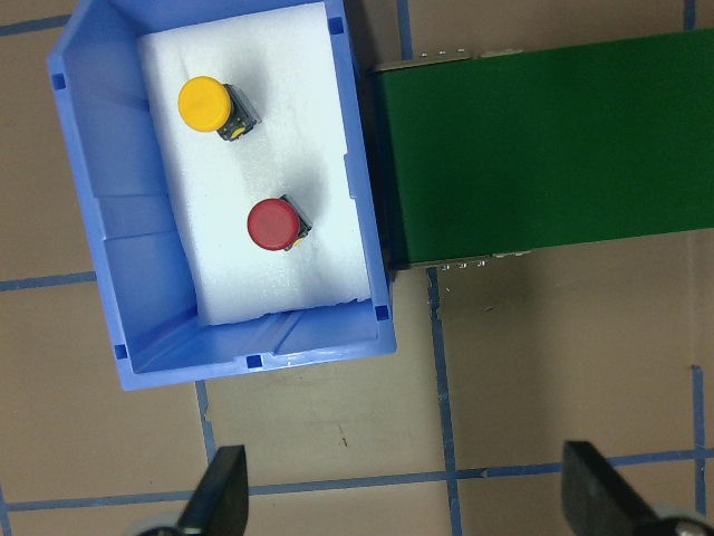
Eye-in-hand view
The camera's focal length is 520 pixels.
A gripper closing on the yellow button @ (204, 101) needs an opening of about 3.6 cm.
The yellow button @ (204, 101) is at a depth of 36.9 cm.
